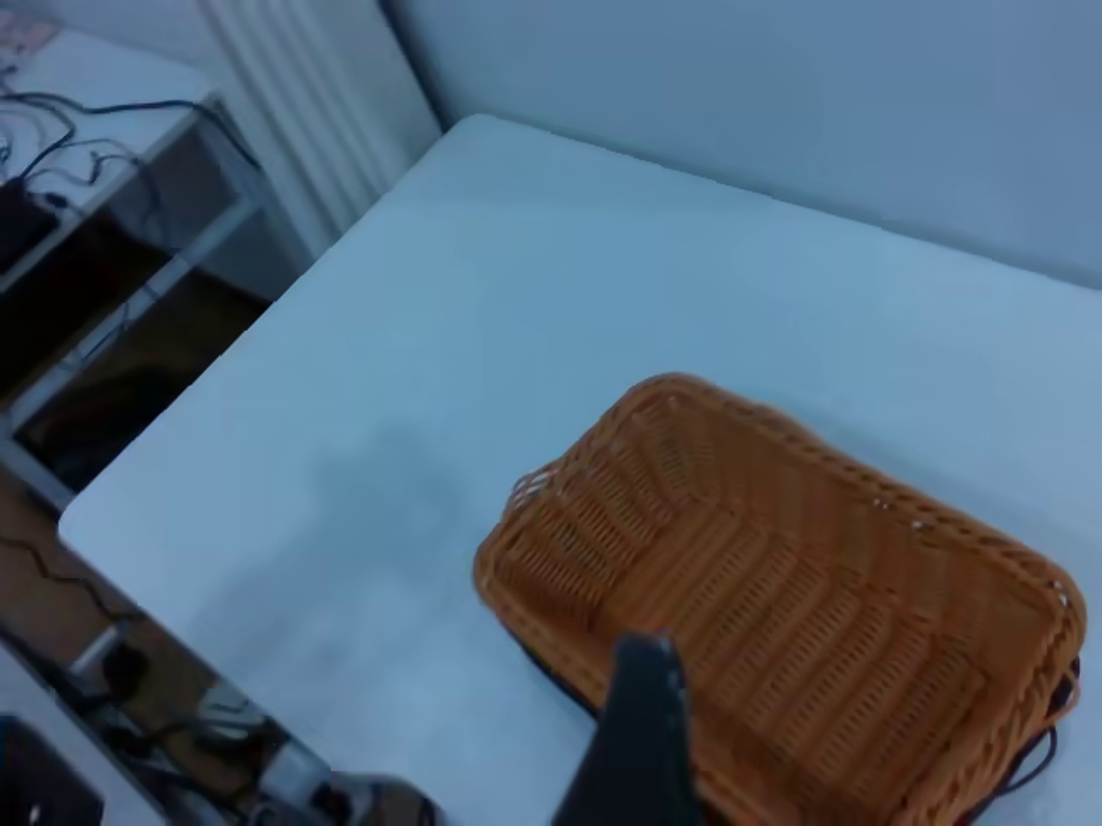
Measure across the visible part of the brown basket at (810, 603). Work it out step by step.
Real size: about 33.7 cm
Edges: (516, 488), (1016, 760)
Apparent size = sqrt((1016 - 516)^2 + (760 - 488)^2) = 569 px
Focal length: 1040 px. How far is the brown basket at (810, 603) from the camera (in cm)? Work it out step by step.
Distance = focal length * real size / apparent size = 1040 * 33.7 / 569 = 61.6 cm
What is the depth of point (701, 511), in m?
0.715
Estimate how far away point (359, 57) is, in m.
1.079
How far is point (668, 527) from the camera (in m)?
0.715
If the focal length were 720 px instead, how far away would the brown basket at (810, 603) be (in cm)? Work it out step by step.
Distance = focal length * real size / apparent size = 720 * 33.7 / 569 = 42.6 cm
